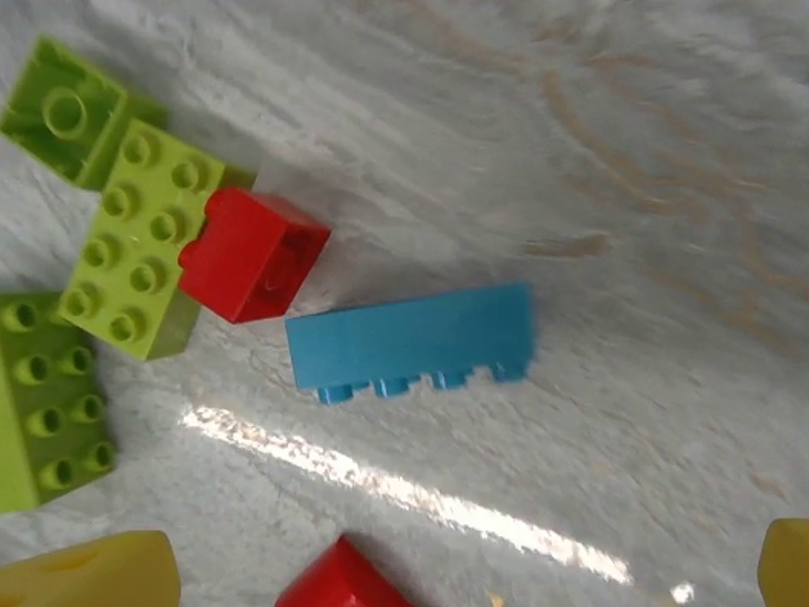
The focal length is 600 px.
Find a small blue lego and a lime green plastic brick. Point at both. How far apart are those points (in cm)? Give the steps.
Small blue lego: pixel (440, 336), depth: about 15.1 cm
Lime green plastic brick: pixel (39, 436), depth: about 17.6 cm
Difference in the image plane: about 12.4 cm
Depth difference = 17.6 - 15.1 = 2.5 cm
Straight-line distance = sqrt(difference in the image plane^2 + depth difference^2) = sqrt(12.4^2 + 2.5^2) = 12.6 cm
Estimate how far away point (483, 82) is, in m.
0.173
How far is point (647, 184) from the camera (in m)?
0.170
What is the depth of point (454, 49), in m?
0.174
